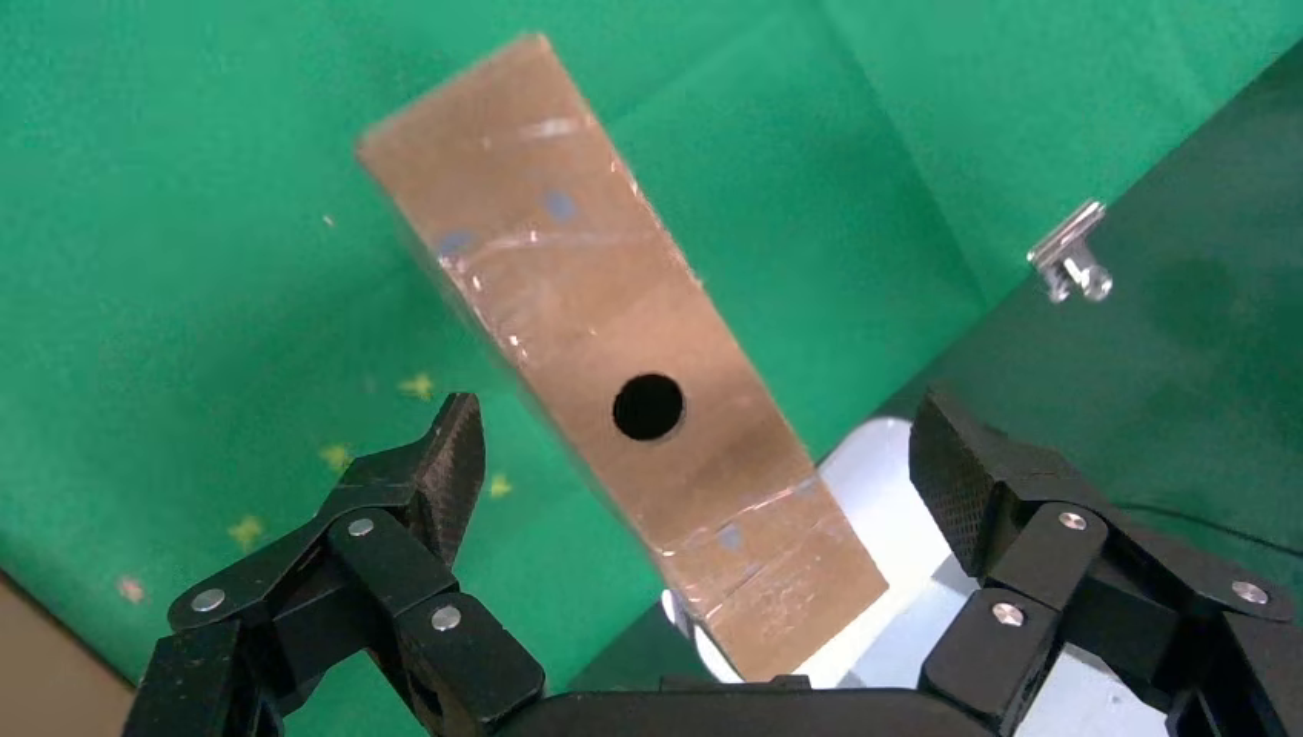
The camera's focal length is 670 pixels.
Prompt: Please tell me the depth of the box as seen from the camera.
Response: about 162 mm

Prompt: What does the box measure across?
Response: about 50 mm

Prompt: How far off is the little metal clip from whoever took this picture?
Response: about 509 mm

